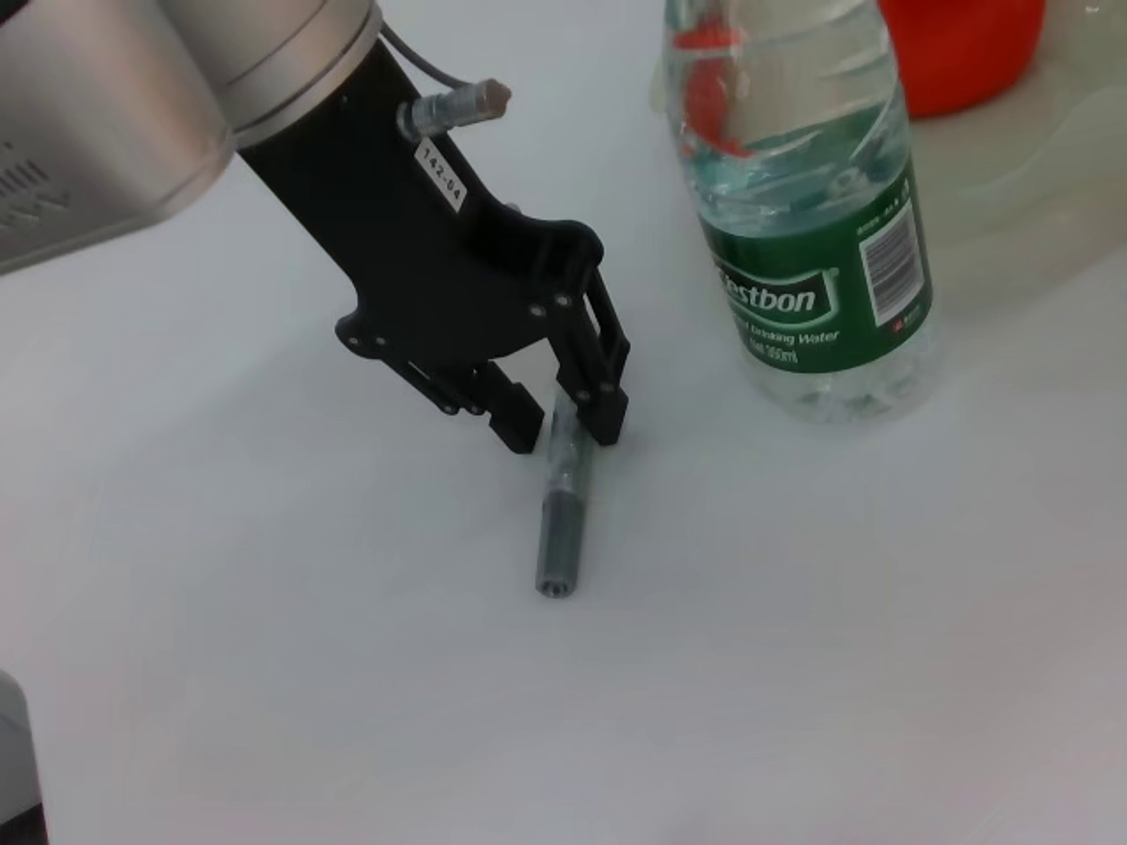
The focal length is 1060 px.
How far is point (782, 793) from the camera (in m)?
0.257
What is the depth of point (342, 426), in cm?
40.8
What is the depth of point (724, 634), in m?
0.290
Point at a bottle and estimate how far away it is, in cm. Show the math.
Location: (784, 101)
Opposite edges: (700, 219), (915, 188)
Span in the image = √((915 − 700)² + (219 − 188)²) = 217 px
Actual span ≈ 5.4 cm
Distance = focal length × actual span / span in the image = 1060 × 5.4 / 217 = 26.4 cm
